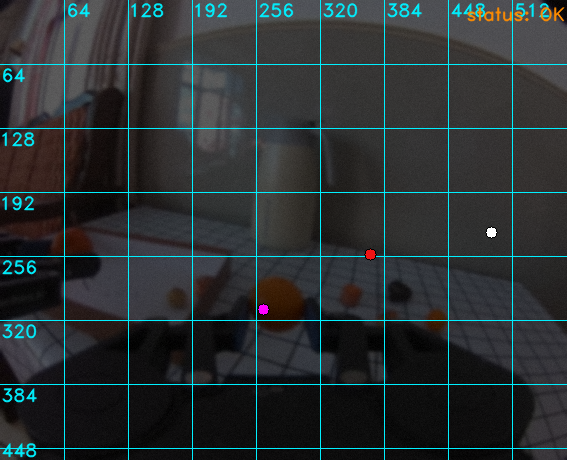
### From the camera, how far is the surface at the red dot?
roughly 58.3 cm

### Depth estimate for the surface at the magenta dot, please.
roughly 13.6 cm

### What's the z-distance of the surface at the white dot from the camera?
roughly 50.9 cm

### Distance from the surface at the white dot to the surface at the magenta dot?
roughly 66.0 cm

